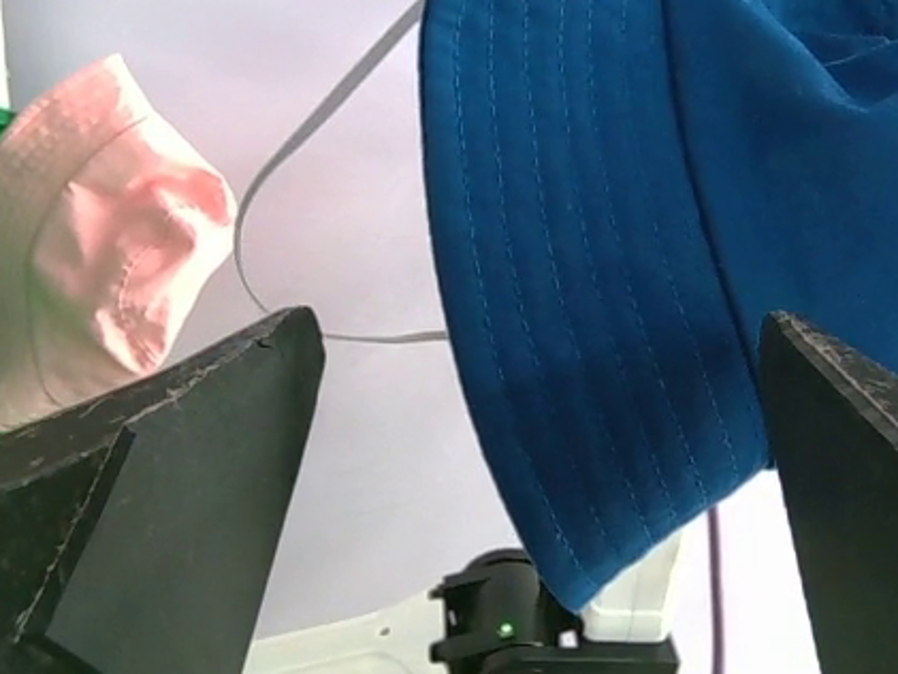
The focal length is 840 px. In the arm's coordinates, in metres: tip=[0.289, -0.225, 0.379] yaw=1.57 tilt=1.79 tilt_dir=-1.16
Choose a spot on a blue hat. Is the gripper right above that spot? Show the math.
Blue hat: pixel (741, 45)
Where the gripper would land: (536, 328)
Error right in the image: about -0.037 m (as if seen from straight overhead; perspective puts the point's pixel right of the landing spot)
Error up in the image: about -0.038 m (as if seen from straight overhead; perspective puts the point's pixel above the landing spot)
Image right, in the arm's axes = (cos(yaw), sin(yaw)) = (cos(1.57), sin(1.57)) = (0.001, 1.000)
Image up, in the arm's axes = (-sin(yaw), cos(yaw)) = (-1.000, 0.001)
Move = error right * image right + error up * image up = -0.037 * (0.001, 1.000) + (-0.038) * (-1.000, 0.001) = (0.038, -0.037) m
Goal = tip + move = (0.289, -0.225) + (0.038, -0.037) = (0.327, -0.262) m
Distance to move = sqrt(0.038^2 + (-0.037)^2) = 0.053 m
Lined up (within 0.02 m)? 0.053 >= 0.02, so no
